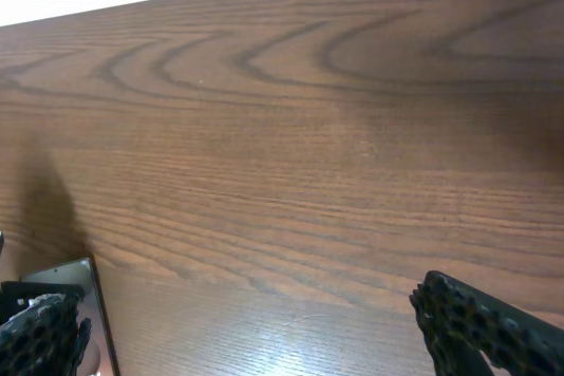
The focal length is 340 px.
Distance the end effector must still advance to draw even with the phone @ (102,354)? Approx. 192 mm.
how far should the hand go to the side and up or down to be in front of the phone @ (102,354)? Shift it 146 mm left and 250 mm down.
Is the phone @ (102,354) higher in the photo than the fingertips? No.
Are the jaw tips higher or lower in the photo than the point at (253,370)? The jaw tips are higher in the photo.
